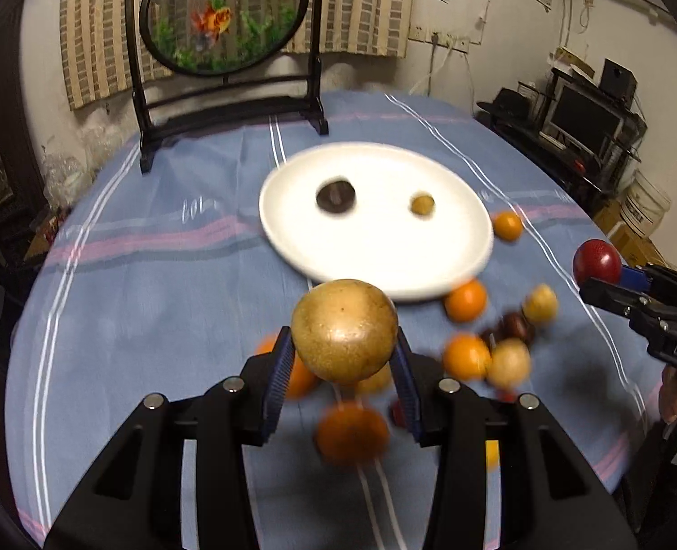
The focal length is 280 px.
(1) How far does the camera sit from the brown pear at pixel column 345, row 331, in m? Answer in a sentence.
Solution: In this image, the depth of the brown pear at pixel column 345, row 331 is roughly 0.099 m.
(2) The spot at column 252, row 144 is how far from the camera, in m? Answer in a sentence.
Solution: The spot at column 252, row 144 has a depth from the camera of 0.419 m.
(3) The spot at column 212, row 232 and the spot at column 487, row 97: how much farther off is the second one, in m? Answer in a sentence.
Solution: The spot at column 487, row 97 is more remote from the camera than the spot at column 212, row 232 by 0.824 m.
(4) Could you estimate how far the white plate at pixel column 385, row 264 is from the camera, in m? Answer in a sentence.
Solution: The distance between the camera and the white plate at pixel column 385, row 264 comes out to 0.262 m.
